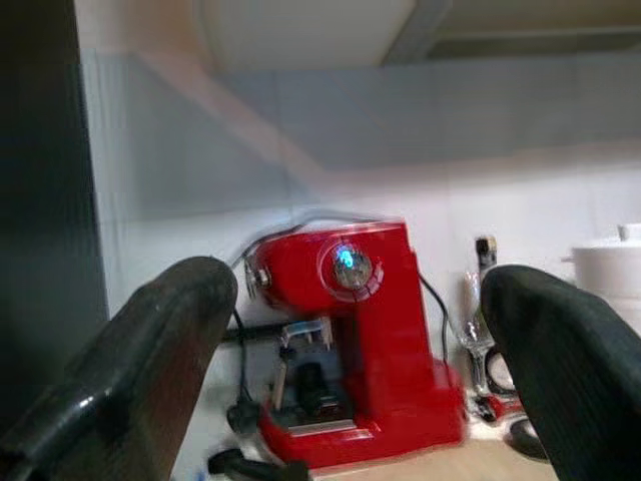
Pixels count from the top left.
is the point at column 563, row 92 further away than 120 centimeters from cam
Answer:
no
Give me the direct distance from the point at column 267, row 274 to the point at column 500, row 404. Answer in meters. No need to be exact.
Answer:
I'd say 0.35 meters.
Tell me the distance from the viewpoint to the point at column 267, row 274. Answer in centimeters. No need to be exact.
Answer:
Depth: 50 centimeters.
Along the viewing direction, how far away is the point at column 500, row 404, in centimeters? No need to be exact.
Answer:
Depth: 53 centimeters.
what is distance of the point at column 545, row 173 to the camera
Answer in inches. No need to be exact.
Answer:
Looks like 32 inches.
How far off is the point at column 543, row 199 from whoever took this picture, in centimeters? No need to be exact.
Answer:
It's roughly 80 centimeters from the lens.
